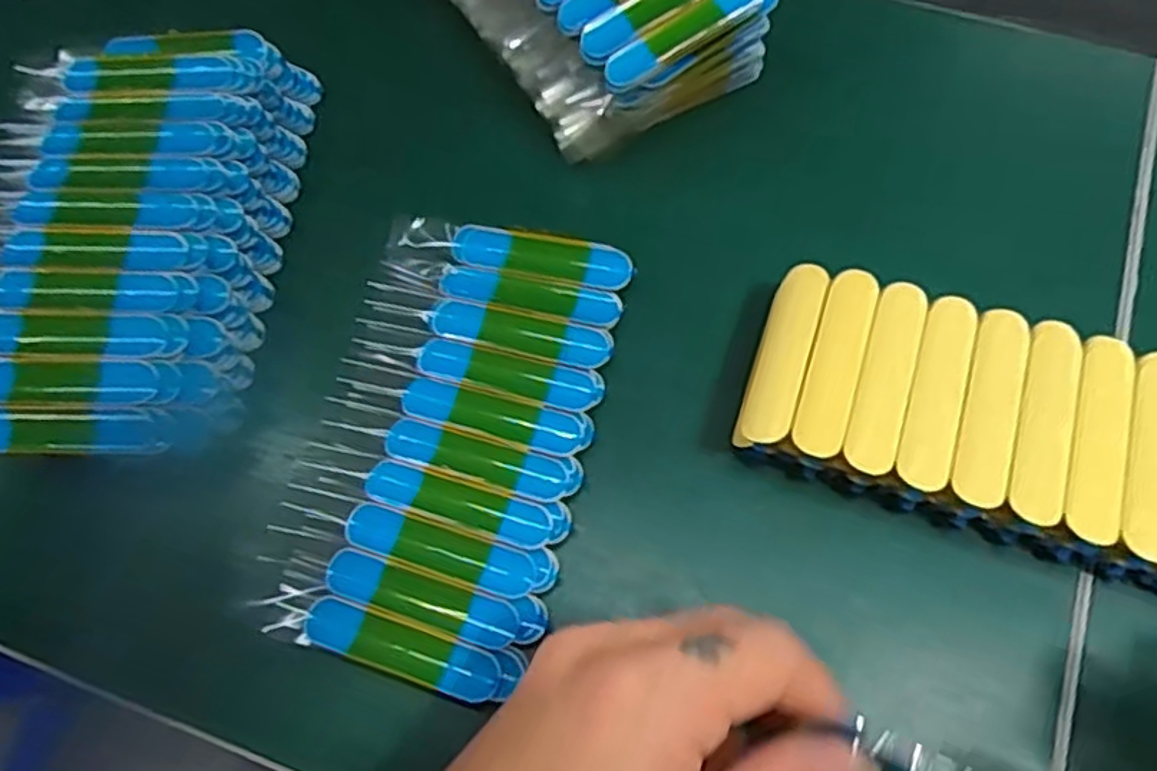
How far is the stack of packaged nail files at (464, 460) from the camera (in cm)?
28.0
